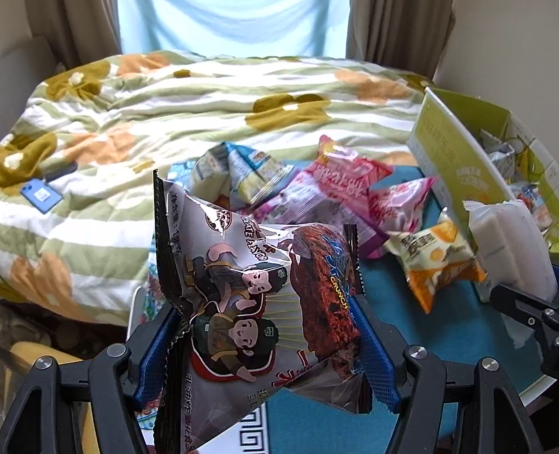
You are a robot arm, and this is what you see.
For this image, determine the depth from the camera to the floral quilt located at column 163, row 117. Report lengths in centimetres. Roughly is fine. around 77 cm
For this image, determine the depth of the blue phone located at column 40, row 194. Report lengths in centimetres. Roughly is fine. around 53 cm
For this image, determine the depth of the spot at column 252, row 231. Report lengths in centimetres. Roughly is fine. around 10 cm
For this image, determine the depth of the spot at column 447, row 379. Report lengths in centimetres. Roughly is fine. around 7 cm
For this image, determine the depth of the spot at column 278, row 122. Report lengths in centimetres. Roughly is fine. around 74 cm
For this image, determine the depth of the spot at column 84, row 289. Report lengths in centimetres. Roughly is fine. around 48 cm
